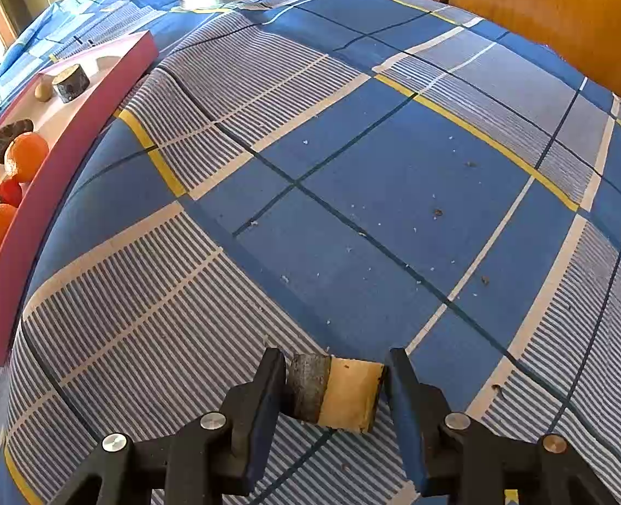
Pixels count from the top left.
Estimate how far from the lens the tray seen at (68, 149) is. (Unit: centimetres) 17.8 centimetres from the camera.
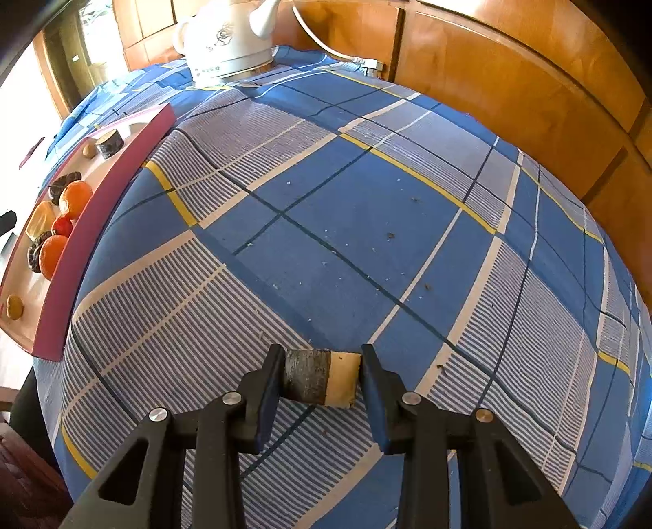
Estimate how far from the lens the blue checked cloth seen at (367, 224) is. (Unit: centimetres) 16.3 centimetres from the camera.
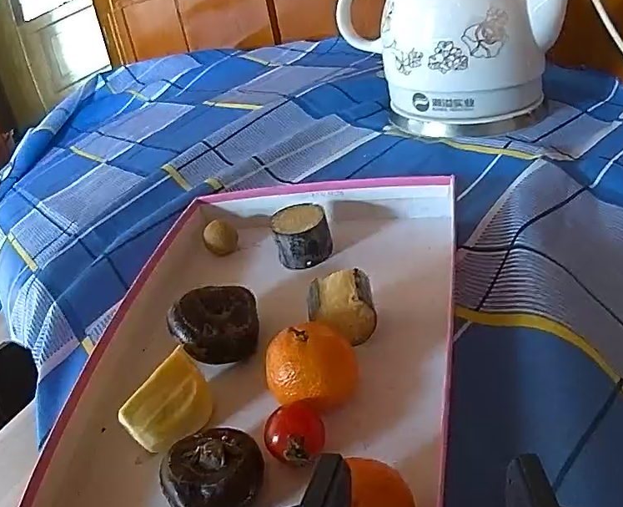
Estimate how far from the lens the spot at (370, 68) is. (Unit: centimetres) 61.9 centimetres from the camera.
